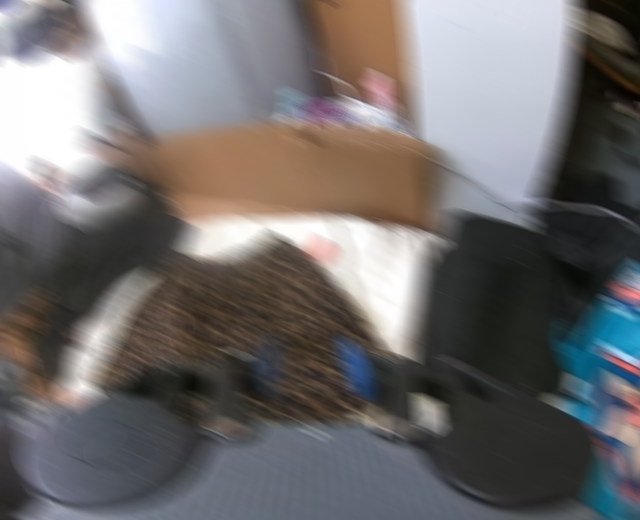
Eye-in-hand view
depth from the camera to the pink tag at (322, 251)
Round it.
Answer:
0.58 m
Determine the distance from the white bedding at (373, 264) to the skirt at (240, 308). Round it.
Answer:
0.26 m
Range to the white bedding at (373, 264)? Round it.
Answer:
0.53 m
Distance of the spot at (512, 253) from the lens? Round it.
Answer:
0.43 m
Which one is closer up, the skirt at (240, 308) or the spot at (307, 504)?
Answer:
the spot at (307, 504)
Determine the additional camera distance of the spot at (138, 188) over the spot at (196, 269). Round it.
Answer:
0.21 m
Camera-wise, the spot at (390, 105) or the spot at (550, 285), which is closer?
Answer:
the spot at (550, 285)
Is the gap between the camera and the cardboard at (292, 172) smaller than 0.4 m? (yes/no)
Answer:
no
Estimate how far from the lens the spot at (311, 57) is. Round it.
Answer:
0.67 m
